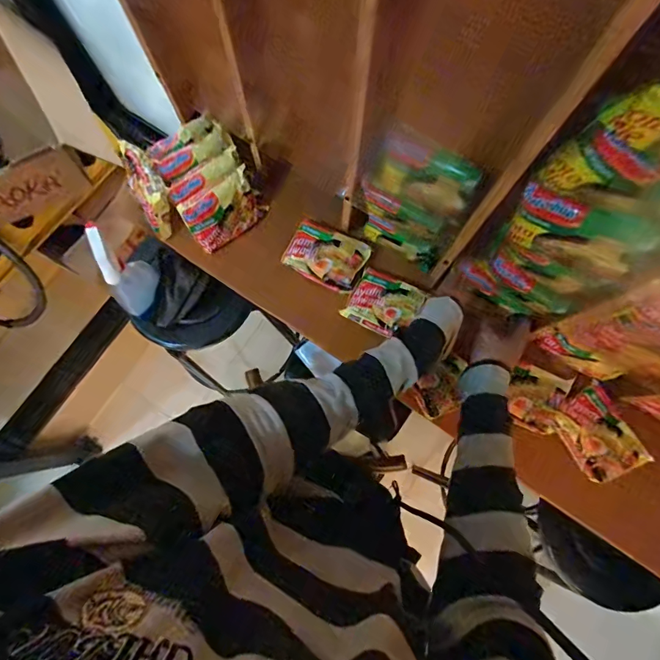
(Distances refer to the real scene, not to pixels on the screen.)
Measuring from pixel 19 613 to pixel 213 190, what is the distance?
0.549 meters

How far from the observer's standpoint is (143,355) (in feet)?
4.979

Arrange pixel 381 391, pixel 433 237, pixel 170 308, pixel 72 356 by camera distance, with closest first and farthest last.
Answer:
pixel 381 391, pixel 433 237, pixel 170 308, pixel 72 356

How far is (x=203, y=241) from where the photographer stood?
0.659m

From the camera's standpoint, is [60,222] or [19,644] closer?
[19,644]

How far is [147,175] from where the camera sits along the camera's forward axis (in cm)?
61.7

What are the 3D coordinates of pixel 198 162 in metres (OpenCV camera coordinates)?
(-0.210, -0.266, 0.648)

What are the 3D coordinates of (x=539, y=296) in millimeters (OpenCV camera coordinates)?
(272, -44, 526)

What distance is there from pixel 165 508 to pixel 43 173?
32.73 inches

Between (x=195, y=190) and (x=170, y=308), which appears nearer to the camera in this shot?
(x=195, y=190)

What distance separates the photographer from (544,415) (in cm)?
60.6

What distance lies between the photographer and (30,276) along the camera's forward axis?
3.635ft

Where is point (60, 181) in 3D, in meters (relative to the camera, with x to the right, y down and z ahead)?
(-0.585, -0.322, 0.883)

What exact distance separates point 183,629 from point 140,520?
81 mm

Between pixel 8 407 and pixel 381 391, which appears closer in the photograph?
pixel 381 391

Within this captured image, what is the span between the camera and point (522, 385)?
0.623m

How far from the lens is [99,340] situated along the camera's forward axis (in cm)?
128.4

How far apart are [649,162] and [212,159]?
56.6 centimetres

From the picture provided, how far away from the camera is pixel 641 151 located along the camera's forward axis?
300 mm

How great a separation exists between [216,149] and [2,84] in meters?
0.627

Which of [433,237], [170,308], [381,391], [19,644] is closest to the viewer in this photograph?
[19,644]

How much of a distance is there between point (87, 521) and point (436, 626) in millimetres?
306

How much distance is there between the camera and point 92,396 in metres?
1.450
